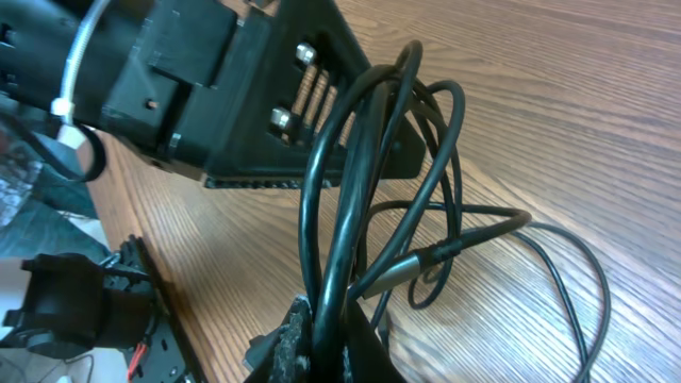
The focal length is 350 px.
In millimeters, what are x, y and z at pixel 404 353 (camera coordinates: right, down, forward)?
(61, 148, 310)

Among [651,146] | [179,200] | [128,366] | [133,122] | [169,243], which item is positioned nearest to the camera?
[133,122]

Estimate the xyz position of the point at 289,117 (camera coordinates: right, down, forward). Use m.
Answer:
(-0.014, -0.021, 0.102)

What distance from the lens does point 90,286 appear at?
33.9 centimetres

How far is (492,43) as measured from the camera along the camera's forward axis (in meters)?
0.418

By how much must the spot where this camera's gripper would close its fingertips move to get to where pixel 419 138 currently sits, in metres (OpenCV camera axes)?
(0.033, -0.055, 0.044)

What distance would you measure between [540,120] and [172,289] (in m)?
0.488

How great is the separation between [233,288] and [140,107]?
366 mm

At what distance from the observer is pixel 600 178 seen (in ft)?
0.998

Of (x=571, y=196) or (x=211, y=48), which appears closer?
(x=211, y=48)

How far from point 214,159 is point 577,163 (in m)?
0.342

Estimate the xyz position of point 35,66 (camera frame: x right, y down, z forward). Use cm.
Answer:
(-9.4, -3.8, 10.7)

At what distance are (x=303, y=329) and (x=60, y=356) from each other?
1.302ft

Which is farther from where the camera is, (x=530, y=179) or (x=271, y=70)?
(x=530, y=179)

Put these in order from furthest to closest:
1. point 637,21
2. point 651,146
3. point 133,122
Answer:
point 637,21, point 651,146, point 133,122

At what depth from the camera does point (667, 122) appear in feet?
0.987

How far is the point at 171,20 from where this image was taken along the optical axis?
96 mm

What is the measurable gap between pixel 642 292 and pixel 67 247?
1.345 meters

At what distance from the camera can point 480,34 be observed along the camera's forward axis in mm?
432

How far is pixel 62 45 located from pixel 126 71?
3.3 cm

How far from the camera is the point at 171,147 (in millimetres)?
92

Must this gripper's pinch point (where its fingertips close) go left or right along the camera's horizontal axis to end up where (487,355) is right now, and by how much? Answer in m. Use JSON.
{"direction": "right", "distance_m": 0.124}

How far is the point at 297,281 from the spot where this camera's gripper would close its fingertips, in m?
0.304

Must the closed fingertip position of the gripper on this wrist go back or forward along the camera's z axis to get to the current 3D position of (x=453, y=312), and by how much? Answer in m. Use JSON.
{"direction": "forward", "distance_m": 0.213}

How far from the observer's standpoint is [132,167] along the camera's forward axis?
25.13 inches

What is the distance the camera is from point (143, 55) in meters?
0.093

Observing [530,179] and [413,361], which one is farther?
[530,179]
